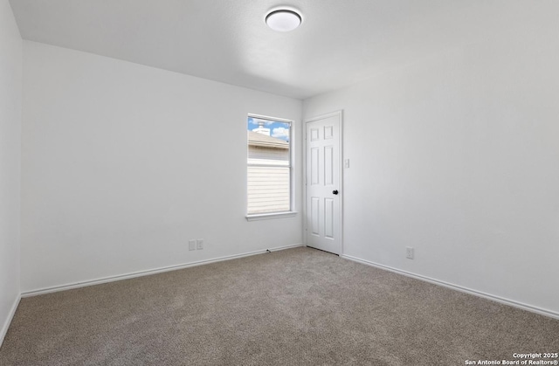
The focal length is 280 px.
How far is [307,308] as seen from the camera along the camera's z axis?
2.46 meters

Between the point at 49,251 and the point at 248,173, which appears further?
the point at 248,173

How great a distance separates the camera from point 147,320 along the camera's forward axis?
2.27 metres

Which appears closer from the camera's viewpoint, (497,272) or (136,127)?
(497,272)

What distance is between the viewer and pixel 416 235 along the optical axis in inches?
128

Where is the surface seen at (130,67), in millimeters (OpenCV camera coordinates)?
(-1725, -1336, 3248)

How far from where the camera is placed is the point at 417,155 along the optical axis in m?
3.24

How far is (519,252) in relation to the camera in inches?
98.0

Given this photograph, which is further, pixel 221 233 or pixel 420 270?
pixel 221 233

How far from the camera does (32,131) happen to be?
9.01ft

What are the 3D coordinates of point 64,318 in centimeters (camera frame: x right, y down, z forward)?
(-177, 111, 230)

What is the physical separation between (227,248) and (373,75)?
10.1ft

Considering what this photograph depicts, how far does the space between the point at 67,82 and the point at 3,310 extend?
2.16 meters

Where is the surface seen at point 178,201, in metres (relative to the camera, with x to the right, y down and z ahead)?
(-1.29, 0.24, 3.59)

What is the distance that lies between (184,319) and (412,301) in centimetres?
203

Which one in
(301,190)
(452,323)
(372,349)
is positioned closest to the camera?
(372,349)

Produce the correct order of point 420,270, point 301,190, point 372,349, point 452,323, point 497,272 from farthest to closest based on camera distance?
point 301,190, point 420,270, point 497,272, point 452,323, point 372,349

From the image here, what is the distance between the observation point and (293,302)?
2.59 m

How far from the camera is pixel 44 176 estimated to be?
110 inches

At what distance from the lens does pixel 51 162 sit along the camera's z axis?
2.84m

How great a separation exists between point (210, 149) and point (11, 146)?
1986 millimetres

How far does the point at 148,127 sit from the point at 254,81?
152 centimetres

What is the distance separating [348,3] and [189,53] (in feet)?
5.73
